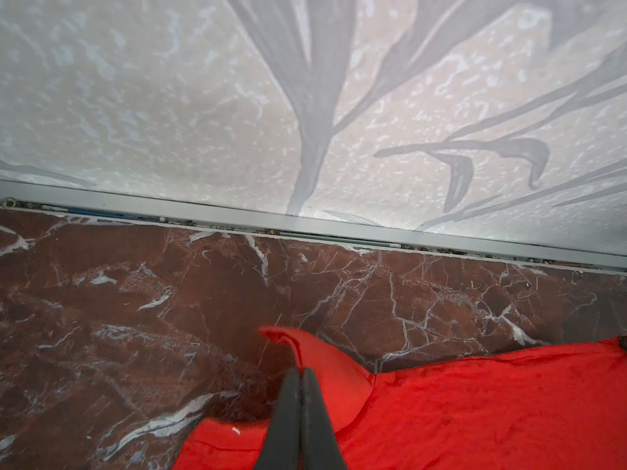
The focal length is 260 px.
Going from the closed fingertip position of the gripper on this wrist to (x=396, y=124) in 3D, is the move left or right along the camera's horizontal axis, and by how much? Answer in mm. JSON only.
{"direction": "right", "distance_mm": 77}

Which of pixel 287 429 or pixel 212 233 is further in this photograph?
pixel 212 233

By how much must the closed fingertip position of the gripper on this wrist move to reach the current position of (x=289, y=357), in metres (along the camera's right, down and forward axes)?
(-0.023, 0.079, 0.205)

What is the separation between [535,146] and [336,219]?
0.226 metres

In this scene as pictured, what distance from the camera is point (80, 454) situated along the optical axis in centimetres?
22.6

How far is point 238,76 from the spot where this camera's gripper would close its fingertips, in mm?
188

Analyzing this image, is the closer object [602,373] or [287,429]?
[287,429]

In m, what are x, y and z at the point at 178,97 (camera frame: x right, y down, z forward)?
(-0.106, -0.100, 0.200)

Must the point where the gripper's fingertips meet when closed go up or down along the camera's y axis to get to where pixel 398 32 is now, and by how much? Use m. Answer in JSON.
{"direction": "up", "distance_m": 0.166}

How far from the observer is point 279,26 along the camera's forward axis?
15.7cm

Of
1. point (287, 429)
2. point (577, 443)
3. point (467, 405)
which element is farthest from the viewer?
point (577, 443)

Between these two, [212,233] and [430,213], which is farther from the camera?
[430,213]

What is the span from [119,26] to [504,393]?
1.656 feet

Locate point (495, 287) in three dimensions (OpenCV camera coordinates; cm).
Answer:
(26.9, 7.3, 40.8)

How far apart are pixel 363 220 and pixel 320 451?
348 millimetres

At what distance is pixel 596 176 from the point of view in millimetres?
308

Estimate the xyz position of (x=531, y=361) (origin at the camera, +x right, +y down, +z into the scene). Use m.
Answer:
(0.290, 0.157, 0.367)

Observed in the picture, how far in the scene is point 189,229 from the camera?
314mm

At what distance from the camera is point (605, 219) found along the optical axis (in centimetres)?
40.5

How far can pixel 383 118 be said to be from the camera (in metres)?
0.226

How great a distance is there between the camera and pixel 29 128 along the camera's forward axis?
223 millimetres

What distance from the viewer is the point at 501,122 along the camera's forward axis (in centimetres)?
23.3

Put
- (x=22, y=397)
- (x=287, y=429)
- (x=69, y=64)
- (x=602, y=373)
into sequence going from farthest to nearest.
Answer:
(x=602, y=373) > (x=22, y=397) > (x=69, y=64) > (x=287, y=429)

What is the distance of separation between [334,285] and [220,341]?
149 millimetres

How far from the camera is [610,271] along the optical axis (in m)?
0.486

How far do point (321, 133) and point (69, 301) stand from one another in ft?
0.980

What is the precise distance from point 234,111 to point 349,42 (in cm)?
10.1
